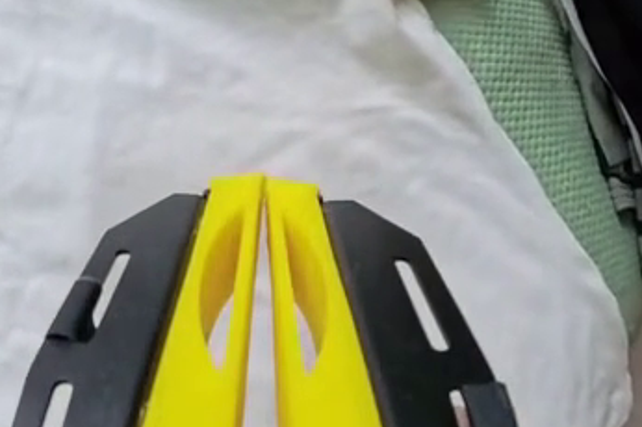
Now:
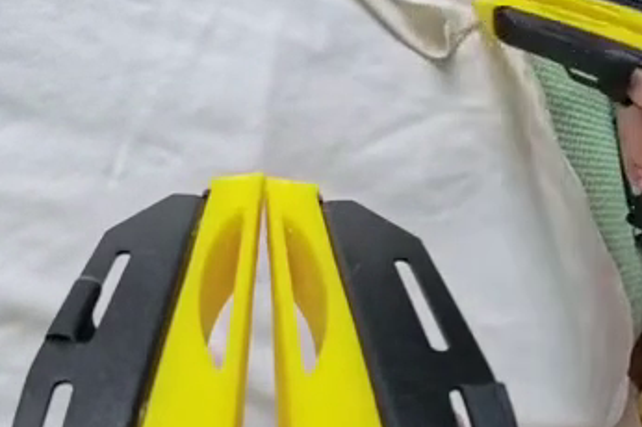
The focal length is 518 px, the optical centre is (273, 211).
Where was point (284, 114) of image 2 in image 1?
[119, 169]
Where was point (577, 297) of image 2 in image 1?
[542, 306]
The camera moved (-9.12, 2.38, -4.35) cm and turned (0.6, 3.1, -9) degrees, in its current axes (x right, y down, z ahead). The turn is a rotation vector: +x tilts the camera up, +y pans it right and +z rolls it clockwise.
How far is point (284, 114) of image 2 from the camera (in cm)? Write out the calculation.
Same point in image 1: (119, 169)
Lens distortion: small
Without the rotation = (119, 169) rotated by (-0.6, -3.1, 9) degrees = (97, 148)
Disparity in x = 97 − 284 = -187 px
Pixels from centre = 97 − 273 = -176 px
Depth = (focal length × move right − pixels from centre × move ahead) ÷ disparity = (518 × (-9.12) − (-176) × (-4.35)) ÷ (-187) = (-4724.16 − 765.6) ÷ (-187) = -5489.76 ÷ (-187) = 29.4 cm
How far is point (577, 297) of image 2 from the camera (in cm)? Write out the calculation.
Same point in image 1: (542, 306)
Lens distortion: too large to triangulate
Depth ≈ 36.3 cm
